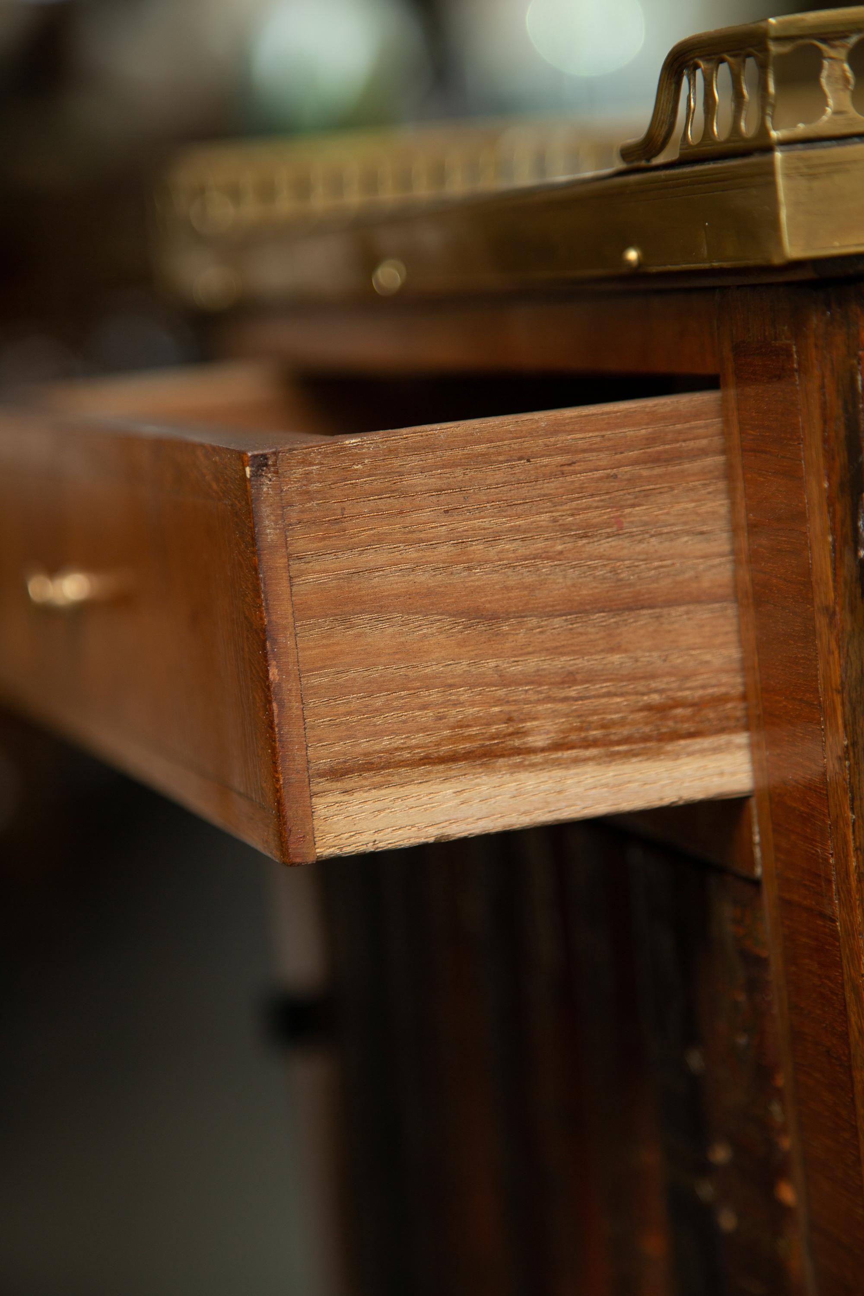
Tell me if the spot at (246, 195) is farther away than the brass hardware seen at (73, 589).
yes

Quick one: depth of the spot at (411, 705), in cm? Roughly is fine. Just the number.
37

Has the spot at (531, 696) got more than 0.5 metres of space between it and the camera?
no

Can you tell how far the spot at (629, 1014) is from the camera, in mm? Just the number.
467

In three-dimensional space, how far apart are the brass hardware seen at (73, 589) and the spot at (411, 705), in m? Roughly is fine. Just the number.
0.12

